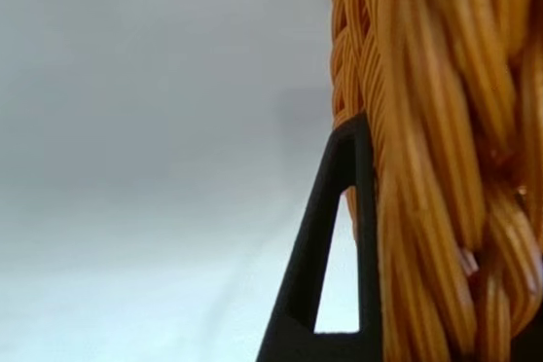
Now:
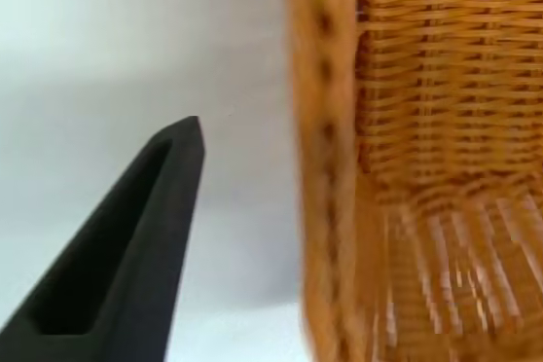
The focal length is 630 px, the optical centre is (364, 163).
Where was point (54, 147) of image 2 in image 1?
[190, 89]
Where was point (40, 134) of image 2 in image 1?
[182, 76]
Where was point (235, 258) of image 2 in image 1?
[294, 211]
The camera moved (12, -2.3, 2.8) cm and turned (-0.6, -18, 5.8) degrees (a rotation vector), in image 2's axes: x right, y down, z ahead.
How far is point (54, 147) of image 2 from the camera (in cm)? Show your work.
Match in image 1: (190, 89)
Lens distortion: small
Without the rotation = (190, 89) rotated by (0.6, 18, -5.8) degrees = (385, 93)
Disparity in x = 385 - 54 = 331 px
Pixels from centre = 385 - 364 = 21 px
Depth = (focal length * move right - pixels from centre * move ahead) / disparity = (630 * 12 - 21 * 2.8) / 331 = (7560 - 58.8) / 331 = 7501.2 / 331 = 22.7 cm
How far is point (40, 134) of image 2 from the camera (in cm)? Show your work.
Match in image 1: (182, 76)
Lens distortion: small
Without the rotation = (182, 76) rotated by (0.6, 18, -5.8) degrees = (377, 81)
Disparity in x = 377 - 40 = 337 px
Pixels from centre = 377 - 364 = 13 px
Depth = (focal length * move right - pixels from centre * move ahead) / disparity = (630 * 12 - 13 * 2.8) / 337 = (7560 - 36.4) / 337 = 7523.6 / 337 = 22.3 cm
